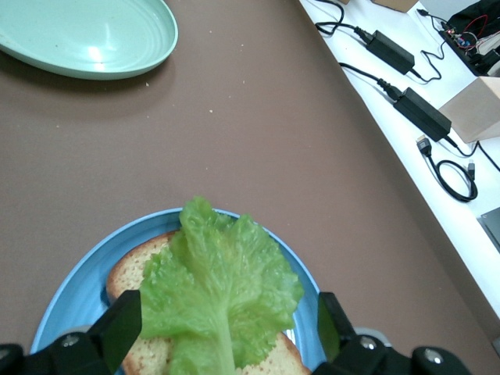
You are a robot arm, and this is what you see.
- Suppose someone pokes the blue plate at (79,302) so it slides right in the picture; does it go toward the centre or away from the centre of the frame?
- toward the centre
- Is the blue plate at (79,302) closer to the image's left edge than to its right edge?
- yes
